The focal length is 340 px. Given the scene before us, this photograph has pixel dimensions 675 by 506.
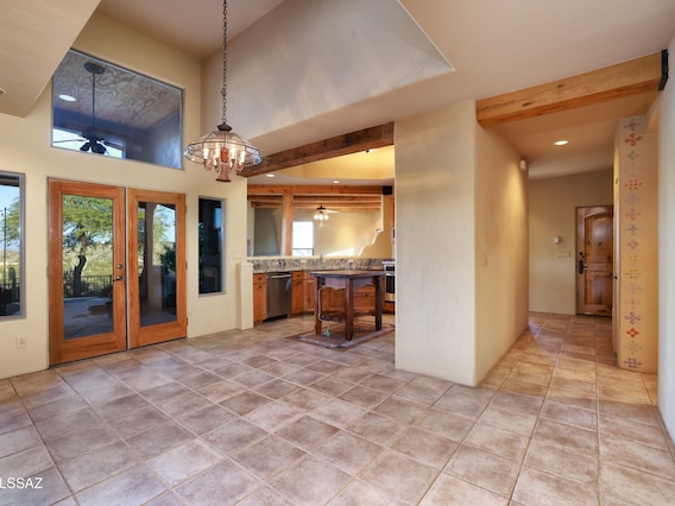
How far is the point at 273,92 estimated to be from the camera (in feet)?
12.9

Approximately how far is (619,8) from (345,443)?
10.00 ft

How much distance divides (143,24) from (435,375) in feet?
17.7

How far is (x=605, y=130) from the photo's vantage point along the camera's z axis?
13.5 ft

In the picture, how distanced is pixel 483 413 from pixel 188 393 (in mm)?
2450

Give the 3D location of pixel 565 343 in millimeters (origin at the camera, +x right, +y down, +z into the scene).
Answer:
(3003, 1204, 4643)

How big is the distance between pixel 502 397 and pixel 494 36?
2.75m

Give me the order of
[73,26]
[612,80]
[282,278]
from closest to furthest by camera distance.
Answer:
[73,26] < [612,80] < [282,278]

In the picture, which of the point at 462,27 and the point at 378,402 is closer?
the point at 462,27

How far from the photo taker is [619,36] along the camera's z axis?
2248 mm

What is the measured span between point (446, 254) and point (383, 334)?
7.14ft

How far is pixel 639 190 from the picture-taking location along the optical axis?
3.70 metres

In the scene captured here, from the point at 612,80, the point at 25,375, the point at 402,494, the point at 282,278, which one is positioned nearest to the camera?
the point at 402,494

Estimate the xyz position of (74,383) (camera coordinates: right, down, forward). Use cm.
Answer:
(-254, 125, 313)

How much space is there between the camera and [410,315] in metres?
3.55

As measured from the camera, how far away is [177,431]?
7.59 ft

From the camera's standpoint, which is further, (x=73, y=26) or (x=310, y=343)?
(x=310, y=343)

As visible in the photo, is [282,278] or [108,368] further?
[282,278]

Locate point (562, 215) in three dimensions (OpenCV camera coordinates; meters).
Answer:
(4.21, -0.70, 6.57)

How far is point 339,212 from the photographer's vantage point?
13.2m

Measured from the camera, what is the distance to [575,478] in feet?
6.33

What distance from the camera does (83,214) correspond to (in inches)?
151

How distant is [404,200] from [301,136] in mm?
1553
